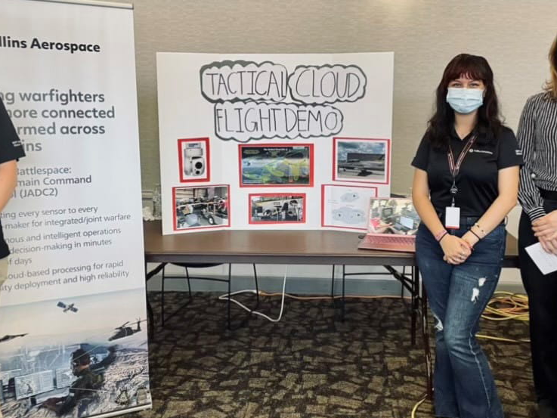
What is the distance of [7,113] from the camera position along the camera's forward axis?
2098 millimetres

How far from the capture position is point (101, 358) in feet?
8.55

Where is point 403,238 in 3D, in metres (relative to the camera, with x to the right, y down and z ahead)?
(0.63, 0.15, 2.83)

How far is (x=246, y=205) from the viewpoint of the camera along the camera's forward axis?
10.7 ft

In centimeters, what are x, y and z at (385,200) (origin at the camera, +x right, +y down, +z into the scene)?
(58, -4, 300)

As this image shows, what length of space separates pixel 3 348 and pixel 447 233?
191 centimetres

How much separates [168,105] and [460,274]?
1841 millimetres

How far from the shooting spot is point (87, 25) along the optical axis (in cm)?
243

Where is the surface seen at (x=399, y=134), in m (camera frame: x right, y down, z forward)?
(0.90, -0.55, 4.15)

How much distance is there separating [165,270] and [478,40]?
294 cm

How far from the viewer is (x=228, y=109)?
10.5ft

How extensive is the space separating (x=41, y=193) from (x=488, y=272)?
185 centimetres

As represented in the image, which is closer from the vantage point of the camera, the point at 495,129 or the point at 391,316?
the point at 495,129

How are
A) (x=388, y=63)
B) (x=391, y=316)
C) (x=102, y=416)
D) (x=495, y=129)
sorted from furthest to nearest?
(x=391, y=316) → (x=388, y=63) → (x=102, y=416) → (x=495, y=129)

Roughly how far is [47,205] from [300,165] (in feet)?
4.60

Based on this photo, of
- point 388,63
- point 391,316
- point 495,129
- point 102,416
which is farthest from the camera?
point 391,316

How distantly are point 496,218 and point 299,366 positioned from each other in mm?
1537

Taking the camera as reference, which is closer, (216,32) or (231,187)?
(231,187)

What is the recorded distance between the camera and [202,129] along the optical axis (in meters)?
3.19

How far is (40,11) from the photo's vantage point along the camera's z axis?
7.69ft

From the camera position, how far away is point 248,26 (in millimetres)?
4124

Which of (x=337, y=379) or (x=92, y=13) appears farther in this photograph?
(x=337, y=379)

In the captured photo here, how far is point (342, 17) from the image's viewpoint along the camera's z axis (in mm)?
4048
